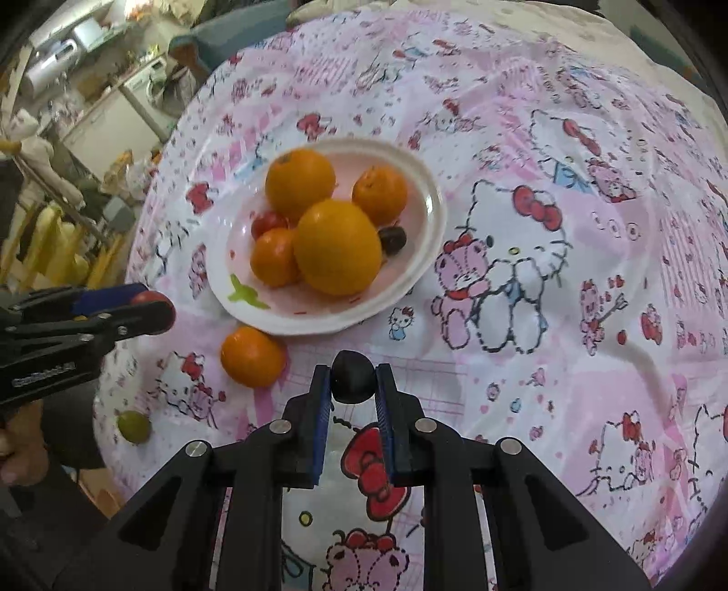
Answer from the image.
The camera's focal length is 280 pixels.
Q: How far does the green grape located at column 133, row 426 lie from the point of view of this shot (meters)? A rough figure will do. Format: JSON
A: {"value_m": 0.16}
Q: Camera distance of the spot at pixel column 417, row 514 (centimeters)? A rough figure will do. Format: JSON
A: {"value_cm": 12}
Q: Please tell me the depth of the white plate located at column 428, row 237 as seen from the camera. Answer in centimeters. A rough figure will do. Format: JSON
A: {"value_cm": 18}
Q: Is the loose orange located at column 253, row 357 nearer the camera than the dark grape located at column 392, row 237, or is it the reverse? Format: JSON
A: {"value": "loose orange"}
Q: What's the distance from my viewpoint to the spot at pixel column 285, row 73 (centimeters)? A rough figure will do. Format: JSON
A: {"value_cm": 35}
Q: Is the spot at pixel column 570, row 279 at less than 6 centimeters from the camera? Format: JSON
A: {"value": false}
